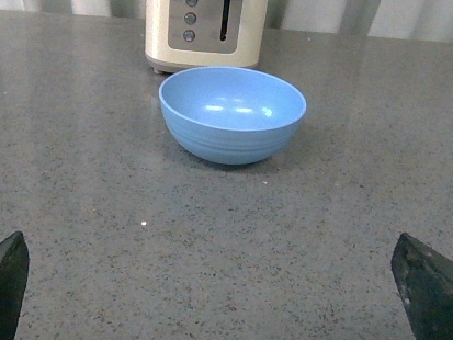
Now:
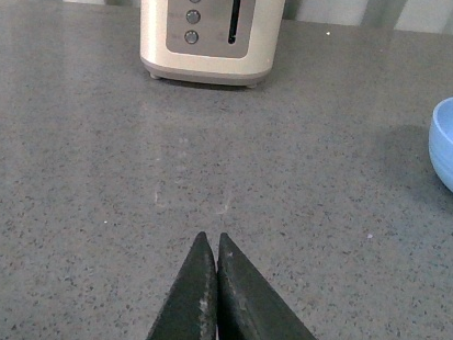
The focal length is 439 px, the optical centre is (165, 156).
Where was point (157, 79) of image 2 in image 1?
[160, 73]
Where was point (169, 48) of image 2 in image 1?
[170, 46]
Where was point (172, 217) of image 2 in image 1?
[176, 171]
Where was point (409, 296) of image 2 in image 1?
[364, 222]
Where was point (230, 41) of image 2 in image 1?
[222, 38]
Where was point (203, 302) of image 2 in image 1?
on the gripper
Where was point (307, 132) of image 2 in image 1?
hidden
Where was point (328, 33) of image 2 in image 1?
[309, 39]
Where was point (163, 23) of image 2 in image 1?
[165, 24]
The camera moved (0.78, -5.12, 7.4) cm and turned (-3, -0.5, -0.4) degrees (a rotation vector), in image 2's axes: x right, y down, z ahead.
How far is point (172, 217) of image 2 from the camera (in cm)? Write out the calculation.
In image 1: (176, 171)
Lens distortion: small
Without the rotation = (176, 171) rotated by (3, 0.5, 0.4) degrees = (180, 148)
Disparity in y = 148 - 217 = -69 px
Pixels from centre = 148 - 156 = -8 px
Depth = (focal length × move down - pixels from centre × move ahead) / disparity = (439 × (-5.12) - (-8) × 7.4) / (-69) = (-2247.68 - (-59.2)) / (-69) = -2188.48 / (-69) = 31.7 cm
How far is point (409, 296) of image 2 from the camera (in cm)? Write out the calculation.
In image 1: (364, 222)
Lens distortion: small
Without the rotation = (364, 222) rotated by (3, 0.5, 0.4) degrees = (367, 200)
Disparity in y = 200 - 296 = -96 px
Pixels from centre = 200 - 156 = 44 px
Depth = (focal length × move down - pixels from centre × move ahead) / disparity = (439 × (-5.12) - 44 × 7.4) / (-96) = (-2247.68 - 325.6) / (-96) = -2573.28 / (-96) = 26.8 cm
